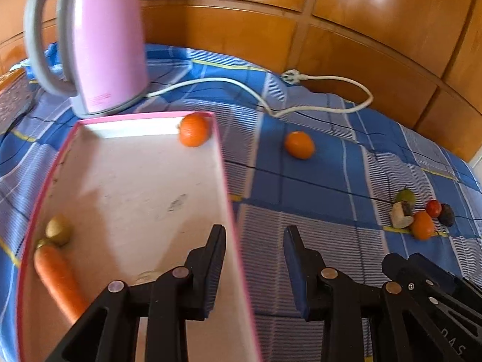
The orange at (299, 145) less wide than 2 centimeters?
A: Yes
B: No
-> B
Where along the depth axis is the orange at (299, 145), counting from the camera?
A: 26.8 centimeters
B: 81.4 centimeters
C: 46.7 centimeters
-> A
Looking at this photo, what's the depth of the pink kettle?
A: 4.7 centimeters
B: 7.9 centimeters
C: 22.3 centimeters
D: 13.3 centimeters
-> C
